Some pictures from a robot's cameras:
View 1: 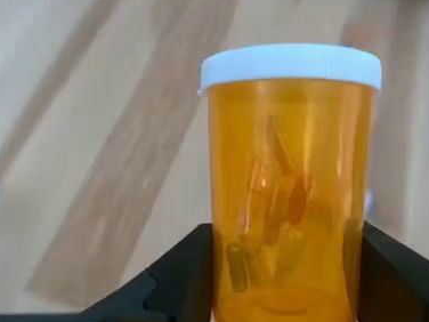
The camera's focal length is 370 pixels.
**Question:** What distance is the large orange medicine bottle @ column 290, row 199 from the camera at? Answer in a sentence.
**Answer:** The camera is 8.0 centimetres from the large orange medicine bottle @ column 290, row 199.

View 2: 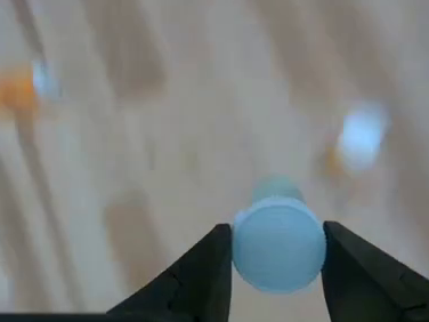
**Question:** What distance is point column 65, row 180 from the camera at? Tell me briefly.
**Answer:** Maybe 31.2 centimetres.

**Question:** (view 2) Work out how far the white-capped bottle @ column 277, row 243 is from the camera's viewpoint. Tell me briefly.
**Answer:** Estimated at 9.3 centimetres.

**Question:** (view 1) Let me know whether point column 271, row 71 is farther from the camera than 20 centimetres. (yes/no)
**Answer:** no

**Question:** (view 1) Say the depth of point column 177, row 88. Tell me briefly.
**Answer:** Estimated at 27.8 centimetres.

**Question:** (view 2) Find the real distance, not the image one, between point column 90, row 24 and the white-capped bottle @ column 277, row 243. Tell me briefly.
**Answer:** 30.1 centimetres or so.

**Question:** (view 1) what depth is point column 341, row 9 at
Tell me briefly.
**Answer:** 34.2 centimetres, roughly.

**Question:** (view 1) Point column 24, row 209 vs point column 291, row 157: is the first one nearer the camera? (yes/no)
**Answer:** no

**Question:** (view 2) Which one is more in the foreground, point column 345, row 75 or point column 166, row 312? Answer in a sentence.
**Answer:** Point column 166, row 312 sits closer.

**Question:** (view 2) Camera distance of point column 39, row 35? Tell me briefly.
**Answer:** Roughly 33.5 centimetres.

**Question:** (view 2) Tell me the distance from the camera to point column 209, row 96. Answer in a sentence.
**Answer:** The depth is 30.7 centimetres.

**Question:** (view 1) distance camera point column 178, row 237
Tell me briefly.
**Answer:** Depth: 23.0 centimetres.

